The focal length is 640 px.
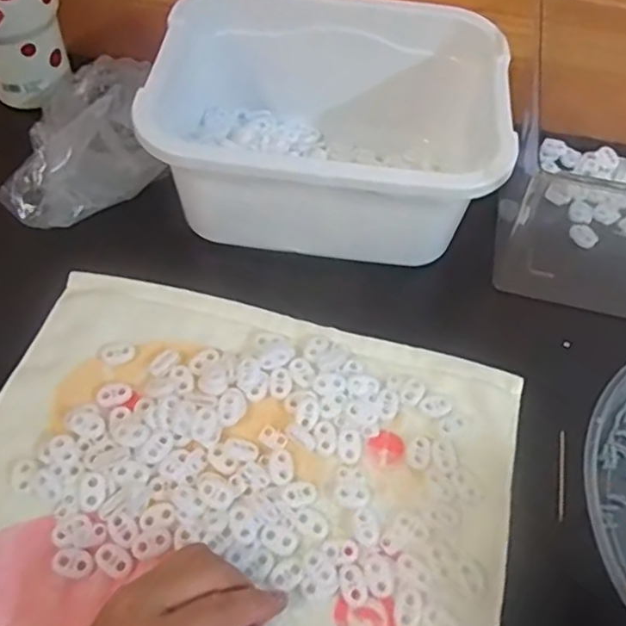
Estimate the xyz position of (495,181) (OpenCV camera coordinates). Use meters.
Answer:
(0.115, -0.083, 0.394)

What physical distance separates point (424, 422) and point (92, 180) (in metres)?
0.284

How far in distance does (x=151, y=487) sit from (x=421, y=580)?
169 mm

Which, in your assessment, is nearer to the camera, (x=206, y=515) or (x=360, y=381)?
(x=206, y=515)

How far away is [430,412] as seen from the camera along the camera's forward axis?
435 millimetres

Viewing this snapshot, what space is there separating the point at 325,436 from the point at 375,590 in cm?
9.3

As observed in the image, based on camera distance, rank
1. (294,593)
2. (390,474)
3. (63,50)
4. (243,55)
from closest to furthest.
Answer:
(294,593) → (390,474) → (243,55) → (63,50)

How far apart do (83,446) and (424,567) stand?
22.0 centimetres

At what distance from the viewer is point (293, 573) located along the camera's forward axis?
0.377m

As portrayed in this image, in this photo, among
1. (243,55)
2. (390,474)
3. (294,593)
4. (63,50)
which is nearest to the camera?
(294,593)

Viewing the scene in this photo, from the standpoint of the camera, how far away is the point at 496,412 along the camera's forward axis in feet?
1.434

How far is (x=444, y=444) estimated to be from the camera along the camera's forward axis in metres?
0.423

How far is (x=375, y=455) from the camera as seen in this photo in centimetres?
41.9

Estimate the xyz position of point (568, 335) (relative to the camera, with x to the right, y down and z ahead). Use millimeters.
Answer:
(190, 16, 473)

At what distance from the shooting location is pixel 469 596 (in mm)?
373

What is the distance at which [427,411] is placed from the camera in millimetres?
435

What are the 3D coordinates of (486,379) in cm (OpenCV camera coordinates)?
(12.2, 4.6, 45.1)

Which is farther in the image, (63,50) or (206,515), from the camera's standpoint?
(63,50)

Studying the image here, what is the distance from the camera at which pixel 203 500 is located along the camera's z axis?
1.287ft

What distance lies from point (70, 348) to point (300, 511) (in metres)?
0.196

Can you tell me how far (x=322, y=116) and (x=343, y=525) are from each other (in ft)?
1.164

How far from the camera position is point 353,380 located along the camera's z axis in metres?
0.434
